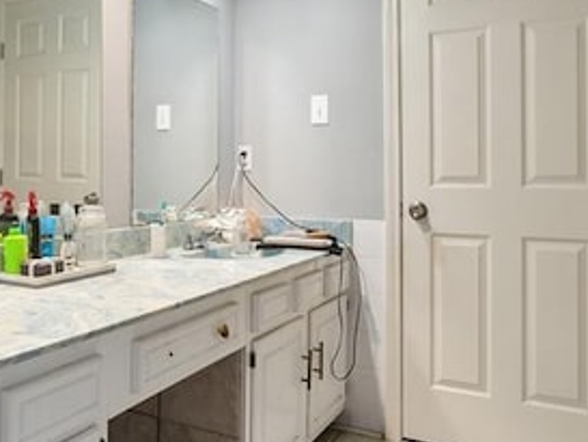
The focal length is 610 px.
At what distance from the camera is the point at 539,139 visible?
2.42m

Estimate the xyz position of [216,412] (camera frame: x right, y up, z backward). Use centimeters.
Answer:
(-25, -58, -187)

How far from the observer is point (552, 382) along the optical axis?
2.48 meters

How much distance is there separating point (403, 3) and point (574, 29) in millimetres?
629

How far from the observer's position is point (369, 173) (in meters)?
2.66

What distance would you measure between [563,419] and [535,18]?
1491 mm

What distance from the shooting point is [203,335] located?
5.17ft

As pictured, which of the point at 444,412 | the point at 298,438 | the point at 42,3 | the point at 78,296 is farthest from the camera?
the point at 444,412

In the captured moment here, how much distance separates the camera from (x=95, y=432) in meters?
1.19

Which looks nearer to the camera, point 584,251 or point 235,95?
point 584,251

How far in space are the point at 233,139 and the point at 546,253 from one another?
4.47 feet

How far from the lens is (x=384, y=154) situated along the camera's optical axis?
103 inches

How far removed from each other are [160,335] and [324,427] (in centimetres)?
126

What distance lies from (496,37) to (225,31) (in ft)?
3.74

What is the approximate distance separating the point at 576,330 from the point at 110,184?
178 cm

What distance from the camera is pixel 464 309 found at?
257 cm

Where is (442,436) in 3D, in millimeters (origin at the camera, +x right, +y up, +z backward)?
(577, -863, -2641)

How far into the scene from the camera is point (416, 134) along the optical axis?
8.46 feet

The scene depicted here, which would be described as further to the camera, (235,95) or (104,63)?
(235,95)

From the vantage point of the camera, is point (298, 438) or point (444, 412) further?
point (444, 412)

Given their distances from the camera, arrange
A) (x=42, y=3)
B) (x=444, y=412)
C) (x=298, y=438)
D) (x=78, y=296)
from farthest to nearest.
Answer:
(x=444, y=412), (x=298, y=438), (x=42, y=3), (x=78, y=296)

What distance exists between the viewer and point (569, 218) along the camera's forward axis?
2.41m

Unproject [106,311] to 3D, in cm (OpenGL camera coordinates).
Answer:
(-40, -19, -126)
